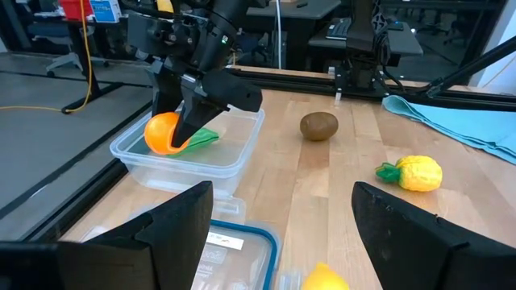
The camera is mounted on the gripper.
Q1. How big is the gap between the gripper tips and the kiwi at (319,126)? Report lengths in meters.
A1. around 0.340 meters

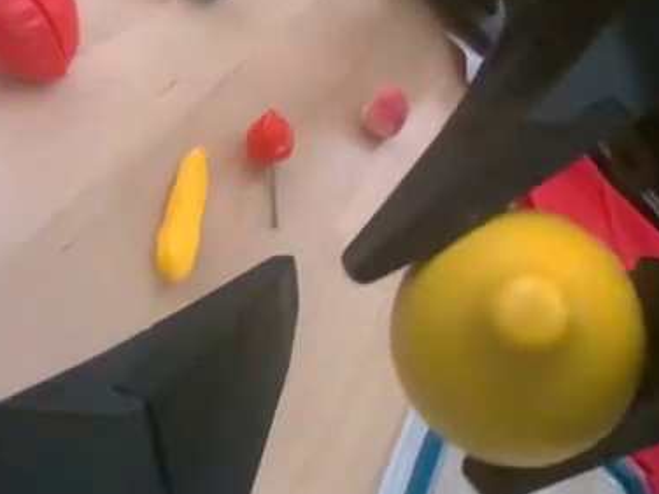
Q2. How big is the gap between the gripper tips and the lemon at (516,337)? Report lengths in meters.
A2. around 0.025 meters

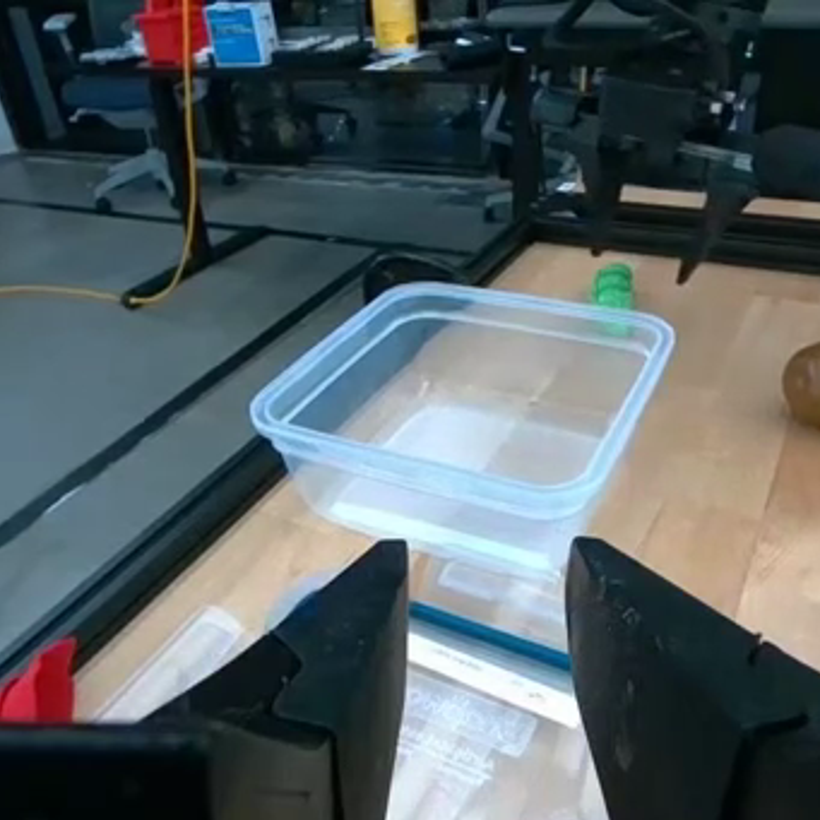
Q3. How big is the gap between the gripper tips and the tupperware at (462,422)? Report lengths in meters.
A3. around 0.350 meters

